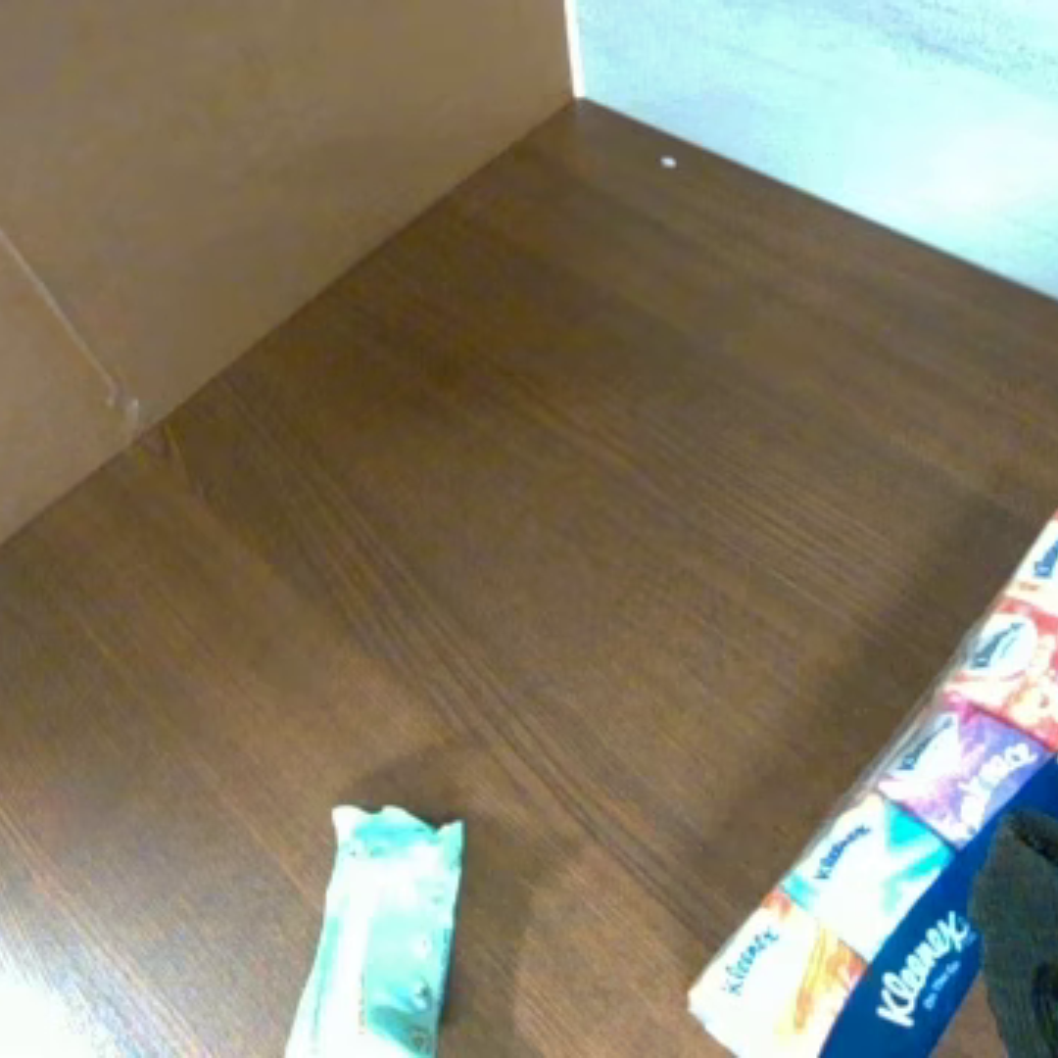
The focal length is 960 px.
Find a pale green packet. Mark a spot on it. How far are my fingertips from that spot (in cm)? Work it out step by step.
Where the fingertips would meet: at (507, 869), depth: about 9.5 cm
Pale green packet: at (368, 1015), depth: about 36.5 cm
Forward = object depth - fingertip depth = 36.5 - 9.5 = 27.0 cm
Right of the fingertips: about -5.6 cm
Down from the fingertips: about 15.2 cm
Total distance = sqrt(forward^2 + right^2 + down^2) = sqrt(27.0^2 + (-5.6)^2 + 15.2^2) = 31.5 cm
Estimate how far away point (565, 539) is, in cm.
52.0
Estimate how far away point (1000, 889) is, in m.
0.086
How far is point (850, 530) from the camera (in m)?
0.497
